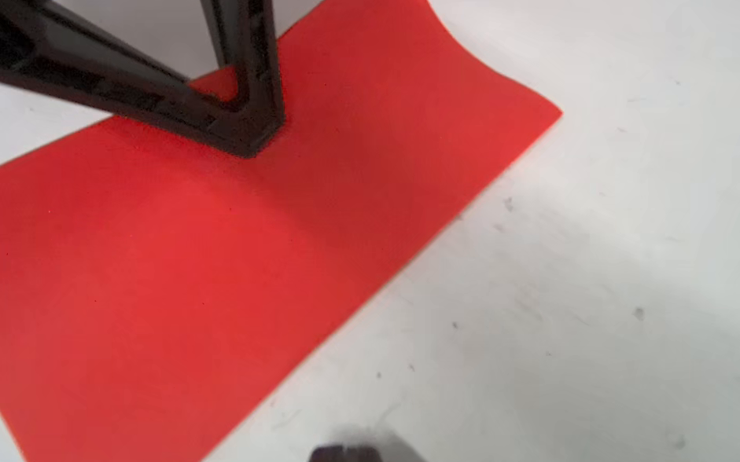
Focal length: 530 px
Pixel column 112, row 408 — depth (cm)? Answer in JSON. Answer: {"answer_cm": 10.6}
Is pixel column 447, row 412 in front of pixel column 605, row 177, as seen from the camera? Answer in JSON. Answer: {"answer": true}
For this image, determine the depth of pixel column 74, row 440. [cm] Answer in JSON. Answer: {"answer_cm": 10.3}
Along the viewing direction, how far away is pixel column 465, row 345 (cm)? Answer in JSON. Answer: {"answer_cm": 12.1}
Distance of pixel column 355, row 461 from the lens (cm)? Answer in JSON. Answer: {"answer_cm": 9.3}
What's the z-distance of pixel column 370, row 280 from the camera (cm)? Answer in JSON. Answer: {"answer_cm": 12.5}
